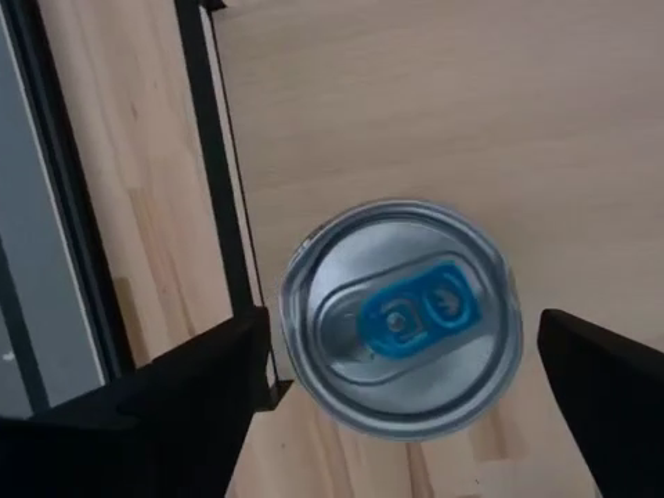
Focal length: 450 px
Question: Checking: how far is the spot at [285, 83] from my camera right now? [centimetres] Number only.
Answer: 22.0

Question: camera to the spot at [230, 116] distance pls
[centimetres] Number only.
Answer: 22.6

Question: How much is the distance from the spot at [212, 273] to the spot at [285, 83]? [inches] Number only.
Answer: 8.4

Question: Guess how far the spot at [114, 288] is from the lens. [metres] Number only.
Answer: 0.406

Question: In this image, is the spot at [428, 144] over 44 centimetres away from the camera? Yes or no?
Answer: No.

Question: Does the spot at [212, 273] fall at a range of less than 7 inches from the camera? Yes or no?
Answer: No.

